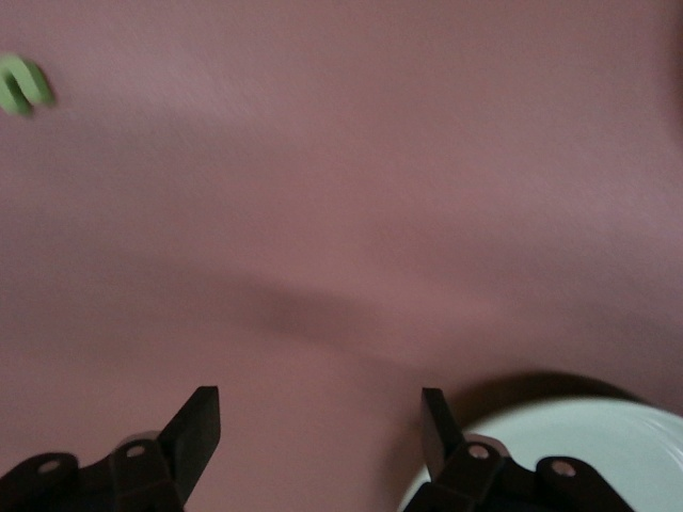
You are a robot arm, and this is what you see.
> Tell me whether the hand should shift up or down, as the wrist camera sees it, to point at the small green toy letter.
up
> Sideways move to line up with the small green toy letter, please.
153 mm left
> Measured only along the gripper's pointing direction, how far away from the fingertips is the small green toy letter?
58 mm
